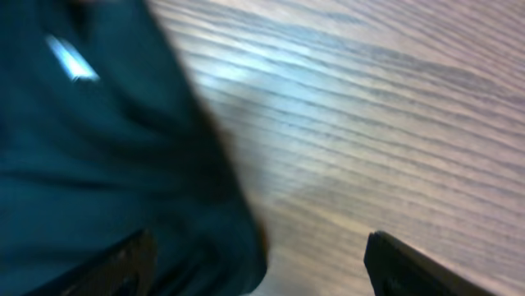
Left or right of the claw is the garment near (116, 168)?
A. left
B. right
Answer: A. left
How deep is the garment near (116, 168) relative to the fingertips, in the gripper's pointing direction?
A. 4.9 inches
B. 2.7 inches
Answer: B. 2.7 inches
